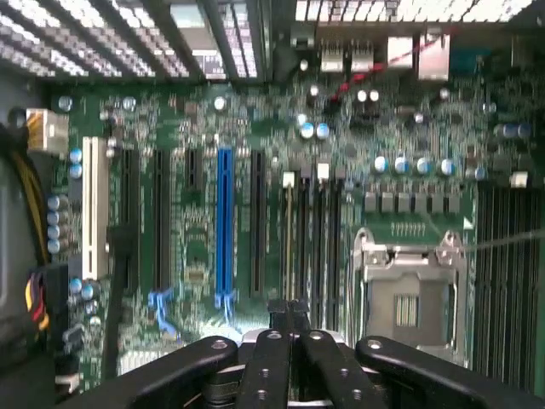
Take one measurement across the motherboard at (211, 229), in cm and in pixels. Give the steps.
Actual size ≈ 27.3 cm
Edge pixels: (51, 239), (475, 215)
Size in pixels = √((475 - 51)² + (239 - 215)²) = 425 px
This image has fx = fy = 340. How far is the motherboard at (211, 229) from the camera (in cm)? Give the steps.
Distance = focal length · actual size / size in pixels = 340 · 27.3 / 425 = 21.8 cm
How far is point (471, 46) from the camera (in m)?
0.197
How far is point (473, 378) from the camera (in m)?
0.083
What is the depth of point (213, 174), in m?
0.216
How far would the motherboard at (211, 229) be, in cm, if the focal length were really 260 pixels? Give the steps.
Distance = focal length · actual size / size in pixels = 260 · 27.3 / 425 = 16.7 cm
